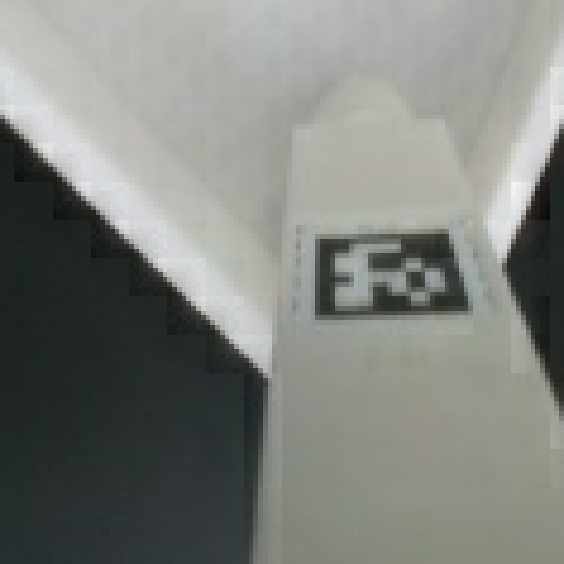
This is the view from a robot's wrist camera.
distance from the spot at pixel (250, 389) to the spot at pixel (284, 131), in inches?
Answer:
about 1.6 inches
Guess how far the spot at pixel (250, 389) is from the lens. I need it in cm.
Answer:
about 20.0 centimeters
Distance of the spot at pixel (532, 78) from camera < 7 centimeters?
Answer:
no
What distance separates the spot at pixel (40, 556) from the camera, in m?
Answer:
about 0.211 meters
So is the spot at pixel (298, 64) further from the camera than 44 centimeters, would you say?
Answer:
no
